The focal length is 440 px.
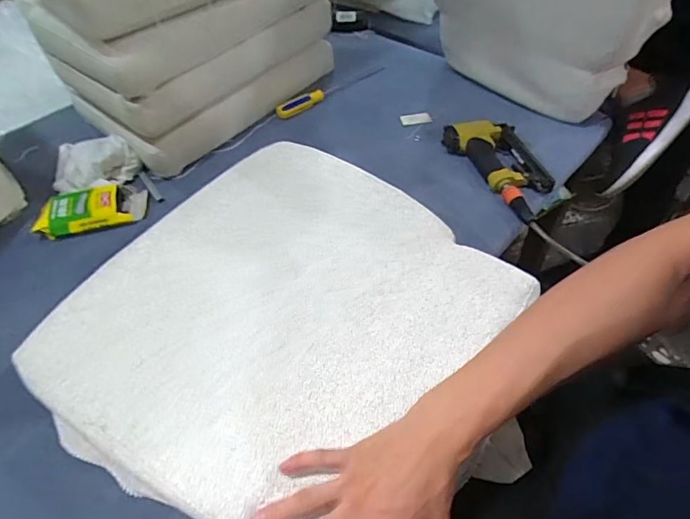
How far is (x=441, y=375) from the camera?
476mm

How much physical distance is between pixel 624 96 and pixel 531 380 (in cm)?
80.8

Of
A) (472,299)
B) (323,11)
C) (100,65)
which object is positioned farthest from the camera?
(323,11)

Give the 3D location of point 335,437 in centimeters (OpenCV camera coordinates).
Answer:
(-1.0, 17.9, 44.3)

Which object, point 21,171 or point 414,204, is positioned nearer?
point 414,204

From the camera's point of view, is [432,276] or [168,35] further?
[168,35]

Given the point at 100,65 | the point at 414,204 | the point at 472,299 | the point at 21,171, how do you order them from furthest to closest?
the point at 21,171 → the point at 100,65 → the point at 414,204 → the point at 472,299

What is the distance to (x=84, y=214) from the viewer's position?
2.525 ft

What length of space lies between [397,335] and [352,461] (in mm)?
157

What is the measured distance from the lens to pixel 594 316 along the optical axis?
353 millimetres

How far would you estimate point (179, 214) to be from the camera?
25.41 inches

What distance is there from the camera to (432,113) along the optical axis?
0.93 meters

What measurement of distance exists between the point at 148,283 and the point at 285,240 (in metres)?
0.18

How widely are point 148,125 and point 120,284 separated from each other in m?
0.35

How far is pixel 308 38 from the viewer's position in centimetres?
102.2

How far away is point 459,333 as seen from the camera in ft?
1.66

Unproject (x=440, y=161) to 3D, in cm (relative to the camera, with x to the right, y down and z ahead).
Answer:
(18.1, -18.3, 83.0)

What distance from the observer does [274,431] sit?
1.475ft

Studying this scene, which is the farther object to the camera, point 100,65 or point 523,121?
point 523,121

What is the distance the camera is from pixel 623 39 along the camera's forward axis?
2.301 ft

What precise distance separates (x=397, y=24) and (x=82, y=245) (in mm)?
1006

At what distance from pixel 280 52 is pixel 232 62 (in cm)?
12.0

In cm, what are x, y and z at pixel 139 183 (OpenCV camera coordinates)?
(-38.7, -14.3, 84.3)
